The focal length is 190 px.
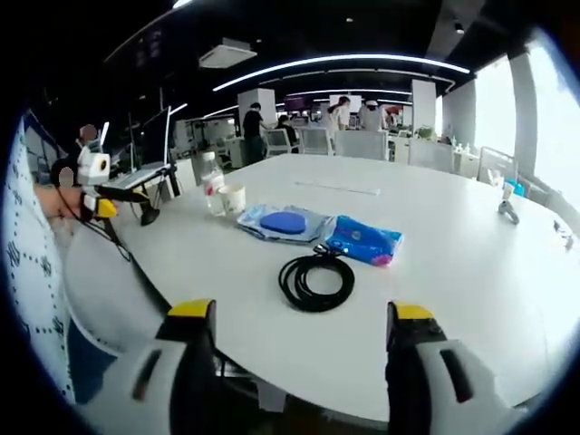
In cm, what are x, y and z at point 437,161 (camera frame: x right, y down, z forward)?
(118.7, -50.2, 125.7)

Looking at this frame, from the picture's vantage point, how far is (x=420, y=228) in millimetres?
386

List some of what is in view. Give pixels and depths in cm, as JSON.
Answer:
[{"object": "table", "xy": [453, 236], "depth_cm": 34.5}]

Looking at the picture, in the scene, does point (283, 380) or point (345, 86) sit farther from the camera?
point (345, 86)

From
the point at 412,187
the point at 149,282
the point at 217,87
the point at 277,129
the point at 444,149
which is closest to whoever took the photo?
the point at 149,282

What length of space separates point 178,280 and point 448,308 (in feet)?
1.479

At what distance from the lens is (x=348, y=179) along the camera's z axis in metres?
0.714

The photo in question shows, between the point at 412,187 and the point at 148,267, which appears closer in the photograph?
the point at 148,267

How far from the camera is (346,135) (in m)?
1.504

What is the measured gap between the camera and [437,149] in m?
1.231

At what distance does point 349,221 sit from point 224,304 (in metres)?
0.264

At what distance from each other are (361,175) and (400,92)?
5646mm

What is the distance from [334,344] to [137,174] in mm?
938

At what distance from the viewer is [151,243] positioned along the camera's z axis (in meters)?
0.394

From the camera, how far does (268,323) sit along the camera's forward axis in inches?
8.66

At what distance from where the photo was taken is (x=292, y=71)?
422.2 cm

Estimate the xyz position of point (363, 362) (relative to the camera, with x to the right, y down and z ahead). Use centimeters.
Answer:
(7.3, 15.9, 15.9)

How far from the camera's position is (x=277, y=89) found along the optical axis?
5.210 meters
